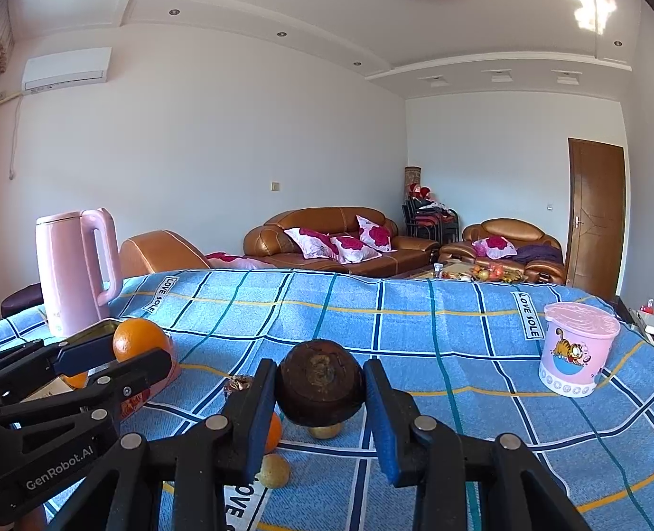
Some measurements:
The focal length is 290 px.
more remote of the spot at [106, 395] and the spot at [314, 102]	The spot at [314, 102].
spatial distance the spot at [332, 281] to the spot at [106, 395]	39.0cm.
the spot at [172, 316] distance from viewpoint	42.9cm.
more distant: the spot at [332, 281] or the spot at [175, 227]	The spot at [175, 227].
